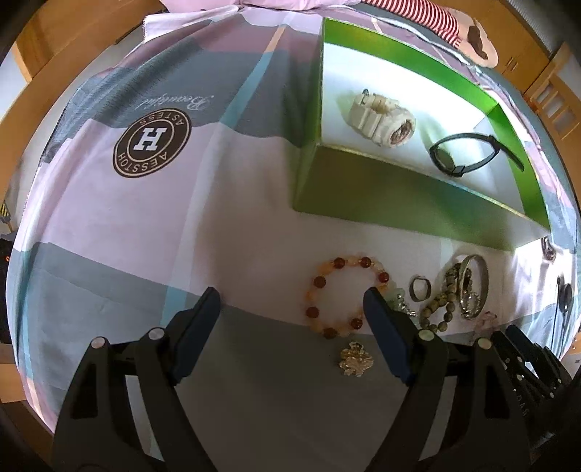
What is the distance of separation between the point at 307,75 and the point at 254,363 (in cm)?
27.8

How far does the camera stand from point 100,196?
0.454 ft

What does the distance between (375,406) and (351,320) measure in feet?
0.240

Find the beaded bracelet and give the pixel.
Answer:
(346,297)

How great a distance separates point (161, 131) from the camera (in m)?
0.165

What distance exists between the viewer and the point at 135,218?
0.454ft

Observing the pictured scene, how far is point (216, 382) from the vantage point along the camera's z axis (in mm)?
112

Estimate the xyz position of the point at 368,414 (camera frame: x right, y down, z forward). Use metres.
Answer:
(0.056, 0.131, 0.113)

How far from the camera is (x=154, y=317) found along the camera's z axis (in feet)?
0.393

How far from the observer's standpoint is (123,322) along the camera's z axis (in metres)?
0.114

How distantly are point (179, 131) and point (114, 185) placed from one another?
2.94 inches

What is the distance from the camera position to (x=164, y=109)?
173mm

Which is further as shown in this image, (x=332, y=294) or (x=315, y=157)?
(x=332, y=294)

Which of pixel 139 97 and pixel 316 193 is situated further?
pixel 139 97

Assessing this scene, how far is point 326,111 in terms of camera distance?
191 millimetres

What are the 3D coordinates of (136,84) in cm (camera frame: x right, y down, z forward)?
(-17.0, -16.3, 16.3)

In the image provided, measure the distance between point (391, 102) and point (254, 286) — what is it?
8.38 inches

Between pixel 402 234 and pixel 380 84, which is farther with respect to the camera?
pixel 380 84
